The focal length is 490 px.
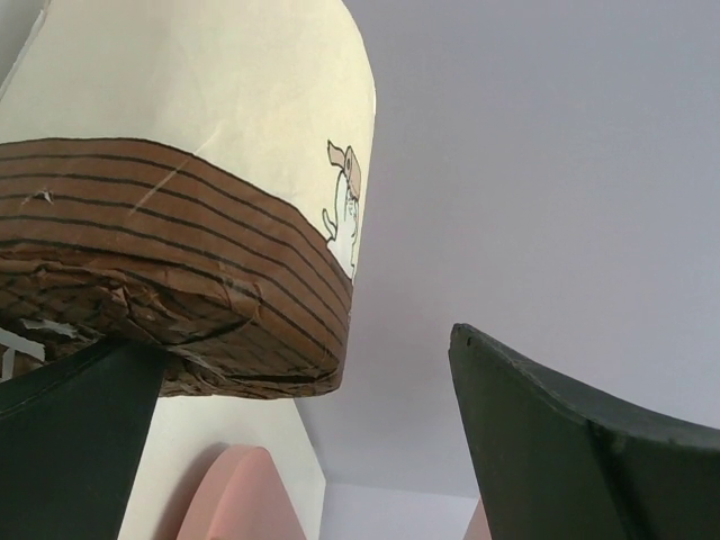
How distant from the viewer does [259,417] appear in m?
0.406

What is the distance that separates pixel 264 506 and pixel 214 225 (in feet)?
0.983

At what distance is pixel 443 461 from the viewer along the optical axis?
681 millimetres

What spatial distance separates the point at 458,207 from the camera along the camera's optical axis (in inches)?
11.82

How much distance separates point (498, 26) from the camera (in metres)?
0.213

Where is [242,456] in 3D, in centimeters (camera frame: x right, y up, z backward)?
(-7.1, -11.1, -28.5)

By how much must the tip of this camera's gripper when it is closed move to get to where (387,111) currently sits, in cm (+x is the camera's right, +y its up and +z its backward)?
(3.0, 9.9, -10.3)

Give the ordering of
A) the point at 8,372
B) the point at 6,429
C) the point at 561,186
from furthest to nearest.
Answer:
the point at 561,186, the point at 8,372, the point at 6,429

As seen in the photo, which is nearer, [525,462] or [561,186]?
[525,462]

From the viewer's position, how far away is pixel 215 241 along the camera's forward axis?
3.54 inches

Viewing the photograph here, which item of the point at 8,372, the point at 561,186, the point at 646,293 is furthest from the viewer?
the point at 646,293

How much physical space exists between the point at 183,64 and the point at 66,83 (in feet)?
0.080

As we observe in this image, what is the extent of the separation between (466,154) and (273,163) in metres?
0.185

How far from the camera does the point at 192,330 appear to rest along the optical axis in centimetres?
9.7

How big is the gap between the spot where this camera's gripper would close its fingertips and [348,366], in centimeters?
34.3

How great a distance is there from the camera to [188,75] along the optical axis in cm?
9.5

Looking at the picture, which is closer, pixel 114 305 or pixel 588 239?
pixel 114 305

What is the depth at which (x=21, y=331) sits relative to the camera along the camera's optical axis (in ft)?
0.349

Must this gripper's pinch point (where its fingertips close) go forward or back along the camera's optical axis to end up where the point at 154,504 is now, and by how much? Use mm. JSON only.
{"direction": "forward", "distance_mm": 85}

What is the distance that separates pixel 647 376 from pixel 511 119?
298 millimetres

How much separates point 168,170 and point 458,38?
0.173 meters

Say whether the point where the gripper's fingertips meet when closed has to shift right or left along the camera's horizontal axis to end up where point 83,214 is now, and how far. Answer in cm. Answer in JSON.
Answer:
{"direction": "left", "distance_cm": 3.3}

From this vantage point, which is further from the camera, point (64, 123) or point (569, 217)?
point (569, 217)

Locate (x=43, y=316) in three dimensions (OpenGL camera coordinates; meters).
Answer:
(-0.067, -0.010, -0.097)

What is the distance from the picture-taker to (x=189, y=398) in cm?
26.9

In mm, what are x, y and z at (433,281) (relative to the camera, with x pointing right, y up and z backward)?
(53, -9, -363)

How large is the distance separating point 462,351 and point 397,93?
0.154m
